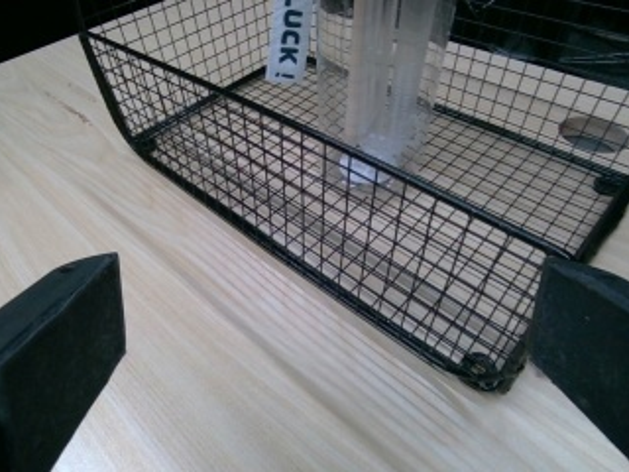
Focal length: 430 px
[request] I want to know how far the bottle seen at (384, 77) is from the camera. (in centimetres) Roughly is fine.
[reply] 23
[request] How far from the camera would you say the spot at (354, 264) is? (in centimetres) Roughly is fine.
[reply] 26
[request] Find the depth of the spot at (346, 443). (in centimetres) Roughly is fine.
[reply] 20
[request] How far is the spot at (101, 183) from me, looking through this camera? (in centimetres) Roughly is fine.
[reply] 32
